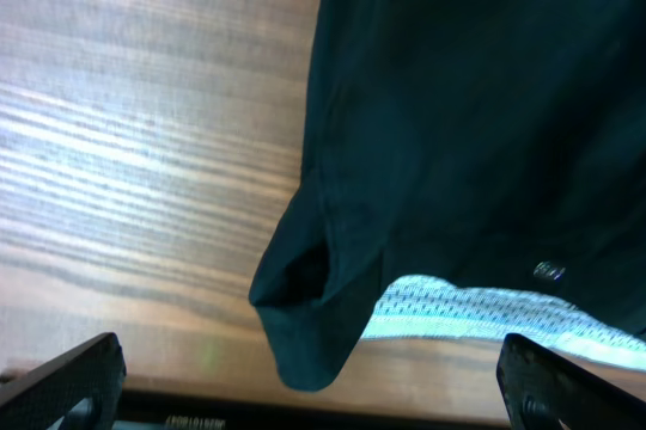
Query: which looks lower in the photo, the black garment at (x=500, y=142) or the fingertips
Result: the fingertips
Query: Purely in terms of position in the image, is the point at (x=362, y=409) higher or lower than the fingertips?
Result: lower
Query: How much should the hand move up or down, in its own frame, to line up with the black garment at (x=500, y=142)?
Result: up: 2.2cm
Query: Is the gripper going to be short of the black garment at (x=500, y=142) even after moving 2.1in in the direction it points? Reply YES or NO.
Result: YES
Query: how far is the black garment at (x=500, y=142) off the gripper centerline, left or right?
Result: right: 9.1cm
